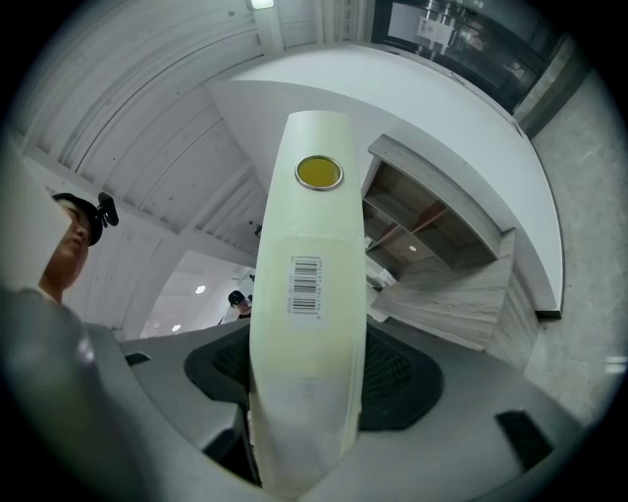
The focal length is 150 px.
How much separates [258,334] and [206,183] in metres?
2.057

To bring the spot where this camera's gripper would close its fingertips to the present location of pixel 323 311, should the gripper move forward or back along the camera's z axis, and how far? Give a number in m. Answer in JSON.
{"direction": "back", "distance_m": 0.038}

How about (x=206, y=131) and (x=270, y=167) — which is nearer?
(x=206, y=131)

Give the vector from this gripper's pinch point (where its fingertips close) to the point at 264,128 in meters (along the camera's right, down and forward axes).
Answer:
(-0.409, -1.060, 0.914)

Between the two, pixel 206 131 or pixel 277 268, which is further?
pixel 206 131

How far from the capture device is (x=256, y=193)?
228.8 cm

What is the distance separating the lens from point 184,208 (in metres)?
1.412

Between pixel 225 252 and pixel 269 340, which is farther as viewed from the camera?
pixel 225 252

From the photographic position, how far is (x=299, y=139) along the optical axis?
0.096m

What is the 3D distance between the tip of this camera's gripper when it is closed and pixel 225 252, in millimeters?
2742

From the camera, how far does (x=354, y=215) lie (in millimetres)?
81

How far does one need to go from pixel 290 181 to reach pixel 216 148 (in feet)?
6.277

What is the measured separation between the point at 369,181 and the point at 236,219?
87.97 inches

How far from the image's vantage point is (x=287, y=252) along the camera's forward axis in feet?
0.251

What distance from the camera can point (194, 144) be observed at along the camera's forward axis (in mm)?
1060

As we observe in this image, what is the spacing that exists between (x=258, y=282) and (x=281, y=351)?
0.121ft

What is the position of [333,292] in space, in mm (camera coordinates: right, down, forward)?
(10, 22, 71)

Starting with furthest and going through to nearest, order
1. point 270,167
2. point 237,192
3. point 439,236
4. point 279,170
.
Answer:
point 237,192
point 270,167
point 439,236
point 279,170

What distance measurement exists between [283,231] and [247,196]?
8.111 feet

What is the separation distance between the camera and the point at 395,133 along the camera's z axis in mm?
444

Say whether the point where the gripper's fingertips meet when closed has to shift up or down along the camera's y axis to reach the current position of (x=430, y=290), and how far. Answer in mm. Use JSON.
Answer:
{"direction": "down", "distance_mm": 217}

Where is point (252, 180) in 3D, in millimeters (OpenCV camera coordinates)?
(-928, -1020, 2051)

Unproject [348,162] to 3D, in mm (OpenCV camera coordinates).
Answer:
(24, -58, 91)

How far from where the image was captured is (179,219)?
1.418 meters

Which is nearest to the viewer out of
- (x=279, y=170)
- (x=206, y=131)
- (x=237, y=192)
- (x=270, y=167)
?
(x=279, y=170)

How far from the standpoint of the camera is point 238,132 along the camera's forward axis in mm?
1346

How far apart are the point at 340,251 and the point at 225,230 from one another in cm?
263.1
